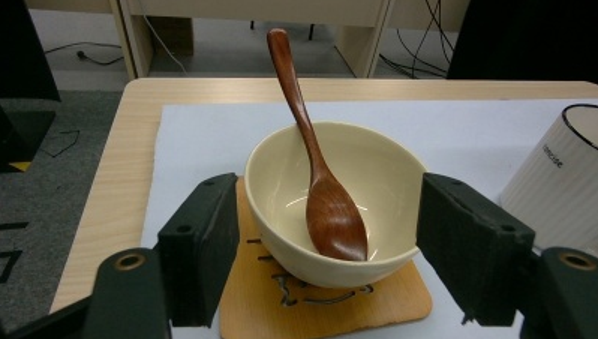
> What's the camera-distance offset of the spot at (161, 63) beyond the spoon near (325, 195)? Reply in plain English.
157 cm.
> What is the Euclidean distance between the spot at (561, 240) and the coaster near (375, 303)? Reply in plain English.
I'd say 16 cm.
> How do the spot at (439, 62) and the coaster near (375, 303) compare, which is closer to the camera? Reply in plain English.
The coaster near (375, 303) sits closer.
